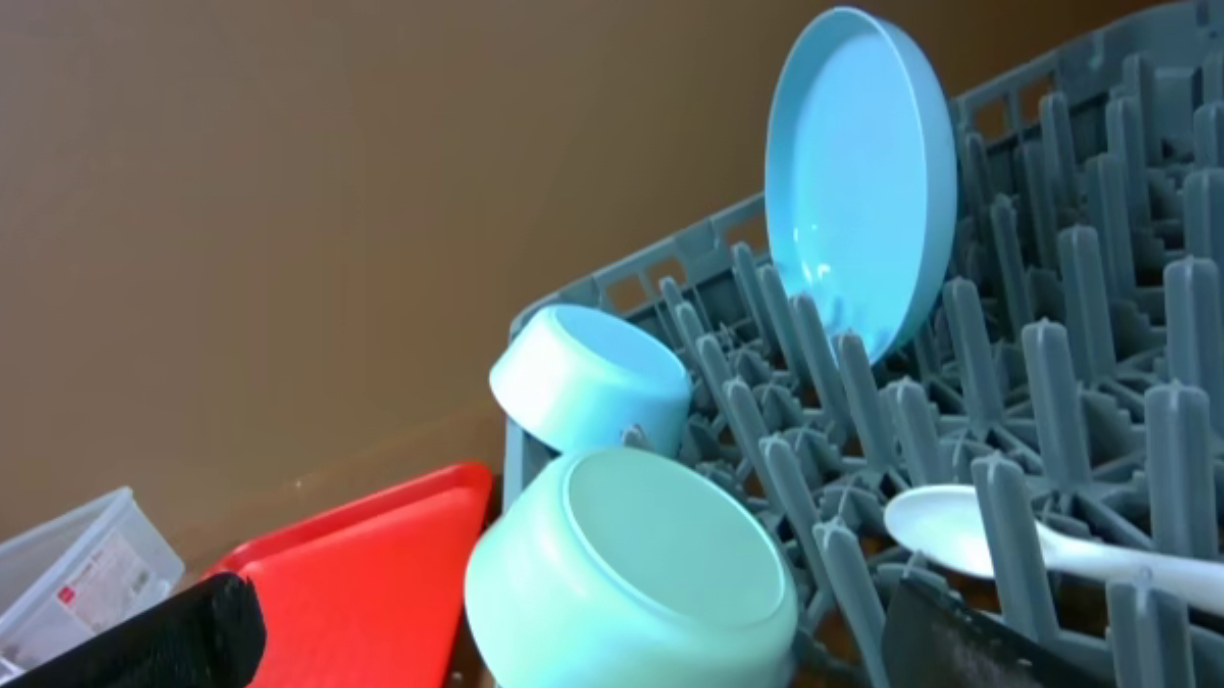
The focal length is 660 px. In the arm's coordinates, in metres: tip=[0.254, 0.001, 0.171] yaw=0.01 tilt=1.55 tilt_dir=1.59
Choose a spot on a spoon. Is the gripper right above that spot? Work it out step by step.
Spoon: pixel (933, 513)
Spot straight below the gripper: below the image
Error right in the image ≈ 0.088 m
Error up in the image ≈ 0.132 m
Image right, in the arm's axes = (cos(yaw), sin(yaw)) = (cos(0.01), sin(0.01)) = (1.000, 0.010)
Image up, in the arm's axes = (-sin(yaw), cos(yaw)) = (-0.010, 1.000)
Move = error right × image right + error up × image up = 0.088 × (1.000, 0.010) + 0.132 × (-0.010, 1.000) = (0.087, 0.133) m
Goal = tip + move = (0.254, 0.001) + (0.087, 0.133) = (0.341, 0.134) m
Distance to move = √(0.087² + 0.133²) = 0.159 m
Lined up (within 0.02 m)? 0.159 ≥ 0.02, so no
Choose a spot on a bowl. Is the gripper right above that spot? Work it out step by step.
Bowl: pixel (635, 605)
Spot straight below the gripper: below the image
Error right in the image ≈ -0.013 m
Error up in the image ≈ 0.069 m
Image right, in the arm's axes = (cos(yaw), sin(yaw)) = (cos(0.01), sin(0.01)) = (1.000, 0.010)
Image up, in the arm's axes = (-sin(yaw), cos(yaw)) = (-0.010, 1.000)
Move = error right × image right + error up × image up = -0.013 × (1.000, 0.010) + 0.069 × (-0.010, 1.000) = (-0.014, 0.069) m
Goal = tip + move = (0.254, 0.001) + (-0.014, 0.069) = (0.240, 0.070) m
Distance to move = √((-0.014)² + 0.069²) = 0.070 m
Lined up (within 0.02 m)? 0.070 ≥ 0.02, so no
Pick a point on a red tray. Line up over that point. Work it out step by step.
Red tray: pixel (358, 572)
Spot straight below the gripper: below the image
Error right in the image ≈ -0.257 m
Error up in the image ≈ 0.296 m
Image right, in the arm's axes = (cos(yaw), sin(yaw)) = (cos(0.01), sin(0.01)) = (1.000, 0.010)
Image up, in the arm's axes = (-sin(yaw), cos(yaw)) = (-0.010, 1.000)
Move = error right × image right + error up × image up = -0.257 × (1.000, 0.010) + 0.296 × (-0.010, 1.000) = (-0.260, 0.293) m
Goal = tip + move = (0.254, 0.001) + (-0.260, 0.293) = (-0.006, 0.294) m
Distance to move = √((-0.260)² + 0.293²) = 0.392 m
Lined up before the move (within 0.02 m)? 0.392 ≥ 0.02, so no
